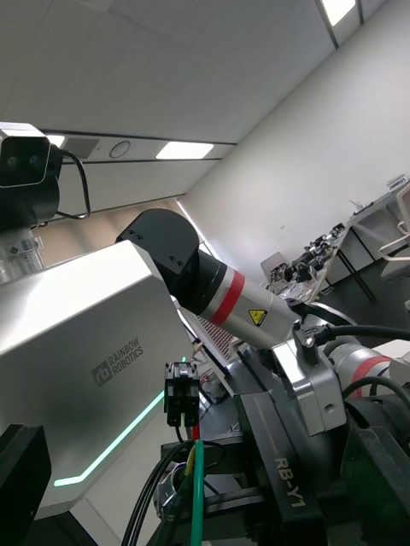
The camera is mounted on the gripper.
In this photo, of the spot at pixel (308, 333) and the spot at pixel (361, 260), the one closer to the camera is the spot at pixel (308, 333).
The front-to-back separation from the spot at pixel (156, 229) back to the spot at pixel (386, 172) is 4.21 m.
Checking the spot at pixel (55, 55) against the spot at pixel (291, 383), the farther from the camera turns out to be the spot at pixel (55, 55).
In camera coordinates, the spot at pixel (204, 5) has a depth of 2.44 m.
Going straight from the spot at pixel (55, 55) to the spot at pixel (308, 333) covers 2.55 m.
